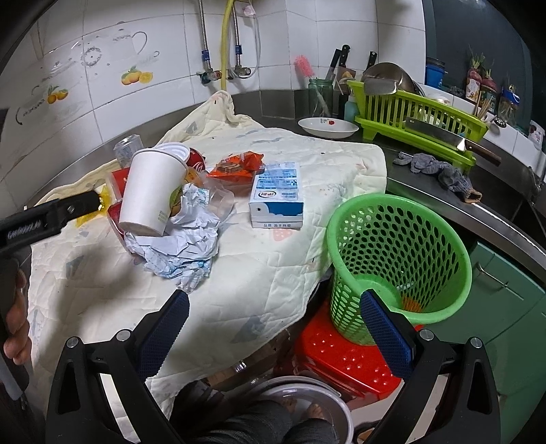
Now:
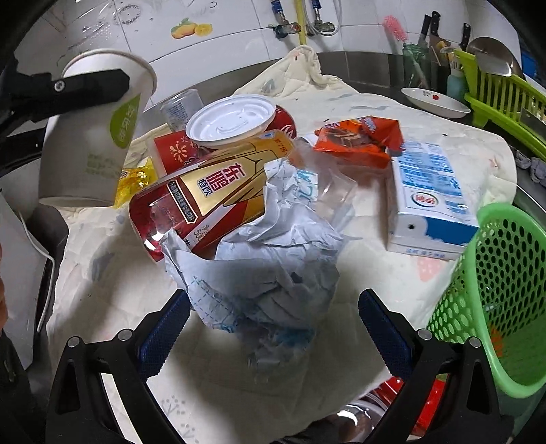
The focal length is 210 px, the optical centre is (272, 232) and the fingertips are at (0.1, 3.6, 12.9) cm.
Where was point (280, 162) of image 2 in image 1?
[189, 184]
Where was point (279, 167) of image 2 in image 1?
[189, 187]
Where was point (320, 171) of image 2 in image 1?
[211, 188]
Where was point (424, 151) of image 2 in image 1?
[279, 168]
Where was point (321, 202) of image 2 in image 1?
[215, 206]
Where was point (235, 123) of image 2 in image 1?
[164, 162]
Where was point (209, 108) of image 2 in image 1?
[145, 151]
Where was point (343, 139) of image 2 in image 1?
[226, 168]
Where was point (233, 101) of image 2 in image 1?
[160, 147]
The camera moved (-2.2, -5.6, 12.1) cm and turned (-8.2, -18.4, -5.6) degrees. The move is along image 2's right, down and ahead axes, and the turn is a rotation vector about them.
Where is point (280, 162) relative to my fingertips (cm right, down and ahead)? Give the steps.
In image 1: (189, 184)
Lens distortion: too large to triangulate
Depth by eye ~ 14.0 cm
Right of the camera ~ 0.6 cm
Down from the camera ~ -4.9 cm
From the fingertips = (right, down, depth) - fingertips = (0.6, -4.9, 14.0) - (0.1, 3.6, 12.9) = (0.5, -8.5, 1.1) cm
Between the fingers? no
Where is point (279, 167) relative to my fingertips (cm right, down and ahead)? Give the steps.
In image 1: (189, 187)
Lens distortion: too large to triangulate
Depth by eye ~ 13.8 cm
Right of the camera = (x - centre x) * depth / focal length = (279 - 272) * 13.8 / 210 = 0.5 cm
Down from the camera = (y - centre y) * depth / focal length = (167 - 232) * 13.8 / 210 = -4.3 cm
From the fingertips = (right, down, depth) - fingertips = (0.5, -4.3, 13.8) - (0.1, 3.6, 12.9) = (0.4, -7.9, 0.9) cm
Between the fingers? no
